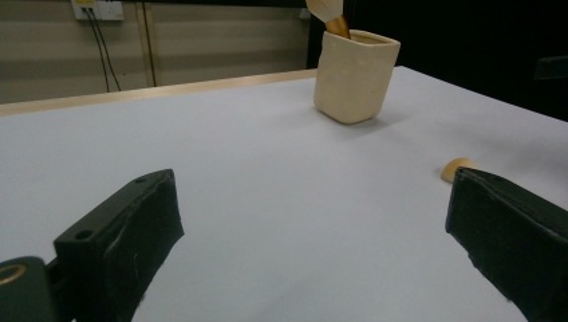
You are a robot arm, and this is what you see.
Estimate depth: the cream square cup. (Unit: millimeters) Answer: About 351 mm.
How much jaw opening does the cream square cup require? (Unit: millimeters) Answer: About 96 mm.
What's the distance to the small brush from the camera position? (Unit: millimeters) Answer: About 368 mm.
